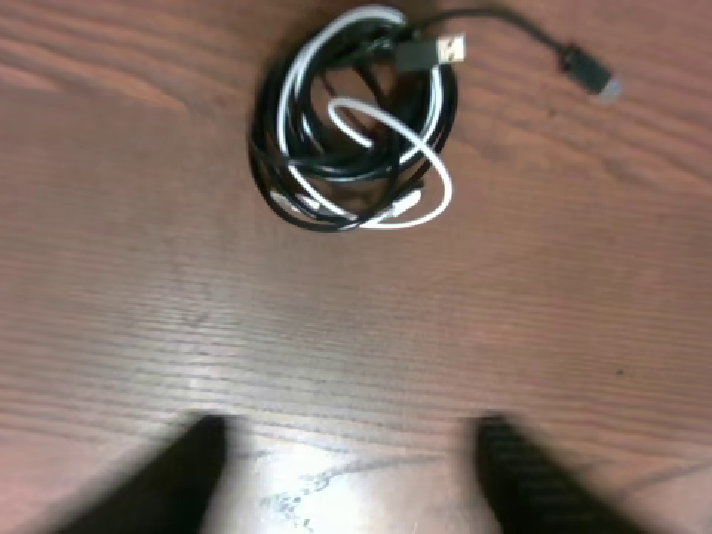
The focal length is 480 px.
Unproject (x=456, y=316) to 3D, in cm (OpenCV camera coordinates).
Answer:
(5.9, 2.9, 28.4)

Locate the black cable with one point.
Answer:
(272, 149)

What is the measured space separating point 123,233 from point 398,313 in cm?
15.3

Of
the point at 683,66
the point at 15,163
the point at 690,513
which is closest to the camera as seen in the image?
the point at 15,163

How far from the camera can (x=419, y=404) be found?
28.7 centimetres

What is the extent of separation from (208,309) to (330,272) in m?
0.068

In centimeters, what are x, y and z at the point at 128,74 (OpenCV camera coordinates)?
(-11.3, -9.5, 23.7)

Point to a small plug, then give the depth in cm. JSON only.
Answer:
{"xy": [588, 70], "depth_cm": 27.3}

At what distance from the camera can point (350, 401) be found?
0.279m

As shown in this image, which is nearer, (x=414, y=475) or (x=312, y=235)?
(x=312, y=235)

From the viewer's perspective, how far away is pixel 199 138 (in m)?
0.247

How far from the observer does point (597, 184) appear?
0.289 metres

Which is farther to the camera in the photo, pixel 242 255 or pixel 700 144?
pixel 700 144

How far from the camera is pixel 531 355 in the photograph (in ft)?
0.970

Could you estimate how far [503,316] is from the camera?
0.949ft

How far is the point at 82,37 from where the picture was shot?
231 mm

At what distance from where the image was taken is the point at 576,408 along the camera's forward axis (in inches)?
12.06

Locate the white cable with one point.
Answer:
[448,187]

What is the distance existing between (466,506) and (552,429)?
7.3cm

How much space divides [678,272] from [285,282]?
24.9 cm
